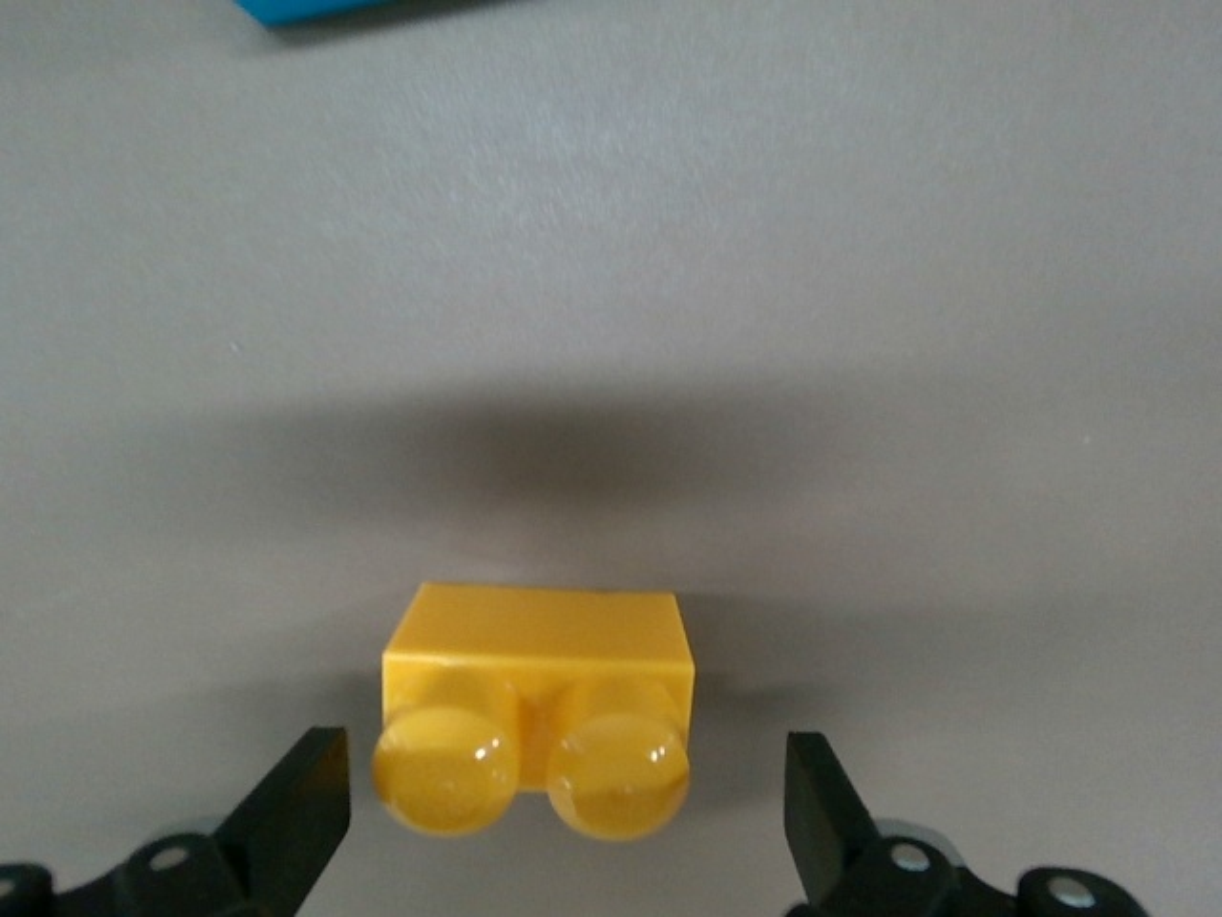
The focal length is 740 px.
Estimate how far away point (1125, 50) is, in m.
0.158
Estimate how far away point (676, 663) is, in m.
0.154
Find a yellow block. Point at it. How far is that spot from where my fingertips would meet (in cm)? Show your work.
Where the fingertips would meet: at (570, 746), depth ≈ 16.4 cm
Yellow block: at (516, 688), depth ≈ 15.2 cm
Forward = object depth − fingertip depth = 15.2 − 16.4 = -1.2 cm
Right of the fingertips ≈ -1.0 cm
Down from the fingertips ≈ -1.7 cm
Total distance = √(forward² + right² + down²) = √((-1.2)² + (-1.0)² + (-1.7)²) = 2.3 cm
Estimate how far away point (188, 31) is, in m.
0.146
